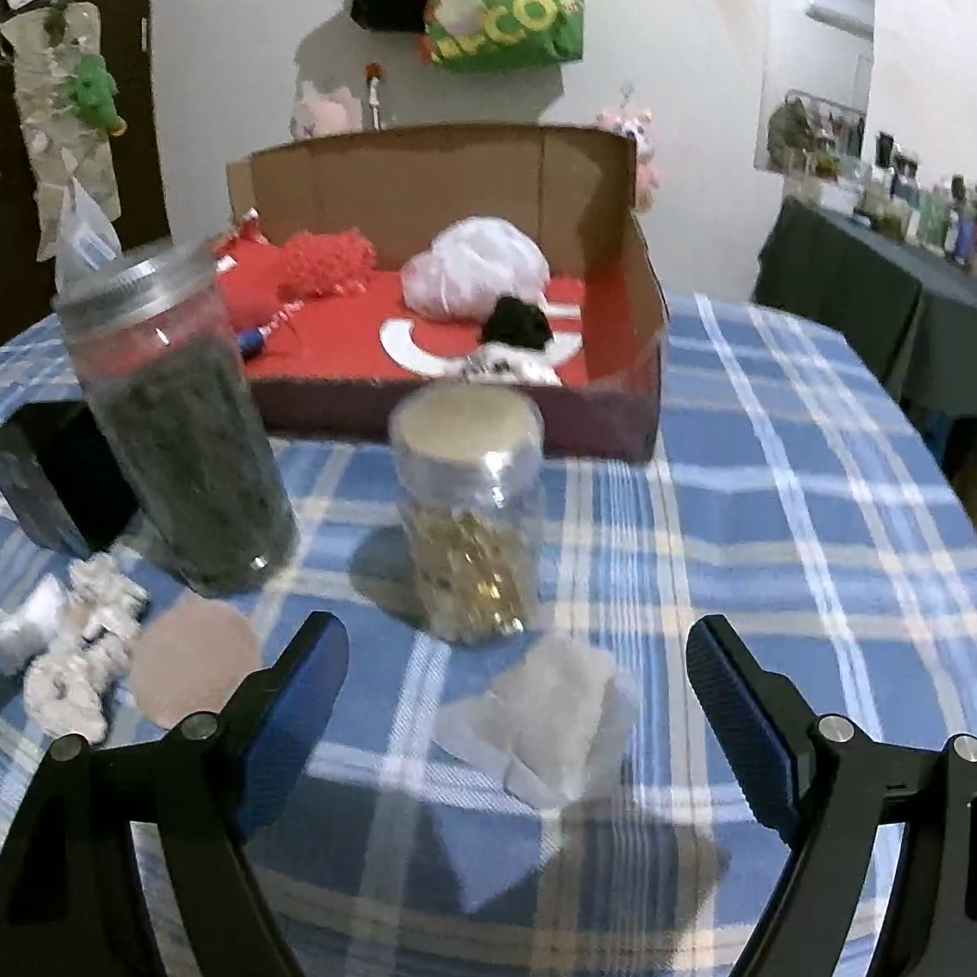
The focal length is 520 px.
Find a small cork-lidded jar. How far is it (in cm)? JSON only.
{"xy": [465, 443], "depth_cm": 12.6}
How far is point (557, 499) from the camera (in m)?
0.22
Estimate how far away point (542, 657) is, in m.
0.15
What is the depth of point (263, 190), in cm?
39.7
